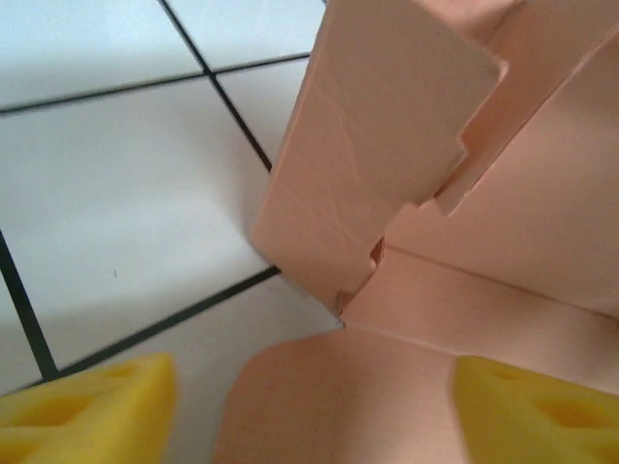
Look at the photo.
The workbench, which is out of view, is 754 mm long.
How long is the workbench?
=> The workbench is 754 mm long.
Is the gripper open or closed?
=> The gripper is open.
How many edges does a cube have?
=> Twelve edges
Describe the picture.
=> An open cardboard box sits on a white tiled floor with dark grout lines, with blurry yellow gripper fingers at the bottom corners.
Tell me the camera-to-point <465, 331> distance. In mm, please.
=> 160 millimetres.
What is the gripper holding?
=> The gripper isn't holding anything.
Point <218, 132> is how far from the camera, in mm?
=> 167 millimetres.
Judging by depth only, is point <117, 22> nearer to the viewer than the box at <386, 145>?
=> No.
